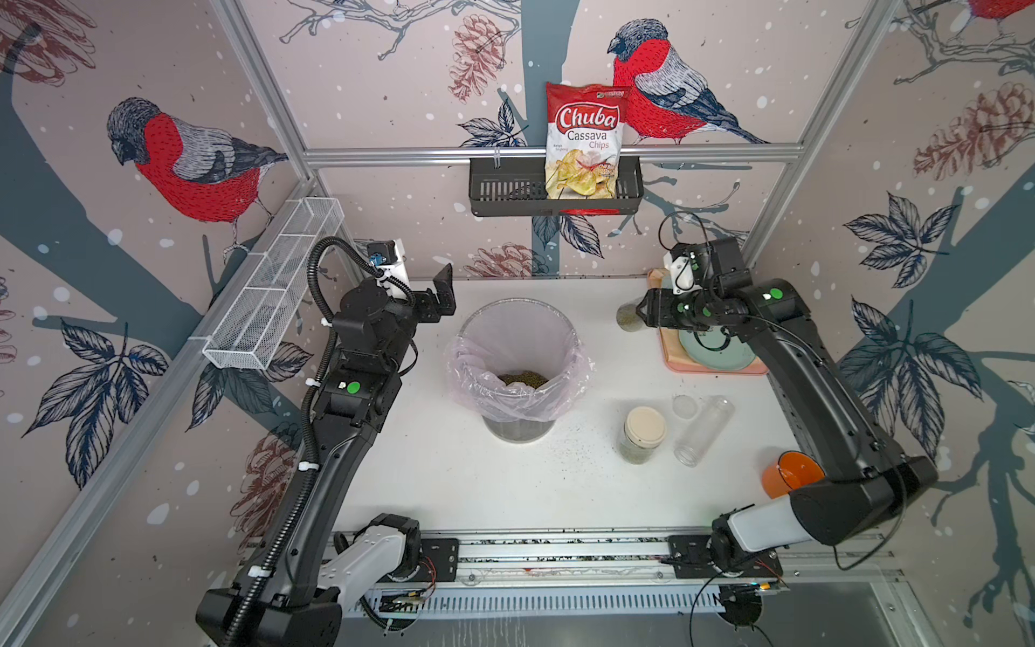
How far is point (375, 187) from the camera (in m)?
1.038
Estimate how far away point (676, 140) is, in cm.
96.8
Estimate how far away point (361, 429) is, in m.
0.455
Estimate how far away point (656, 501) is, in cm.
82.0
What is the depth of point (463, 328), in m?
0.783
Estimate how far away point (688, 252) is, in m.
0.589
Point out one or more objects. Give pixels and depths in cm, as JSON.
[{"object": "tall clear bean jar", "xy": [686, 453], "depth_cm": 85.0}, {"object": "mesh waste bin", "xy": [523, 430], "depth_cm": 85.0}, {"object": "beige lidded bean jar", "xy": [645, 427], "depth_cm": 77.1}, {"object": "mung beans in bin", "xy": [529, 378], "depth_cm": 99.7}, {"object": "red Chuba chips bag", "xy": [581, 160], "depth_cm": 89.0}]
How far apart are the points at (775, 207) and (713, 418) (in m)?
0.602
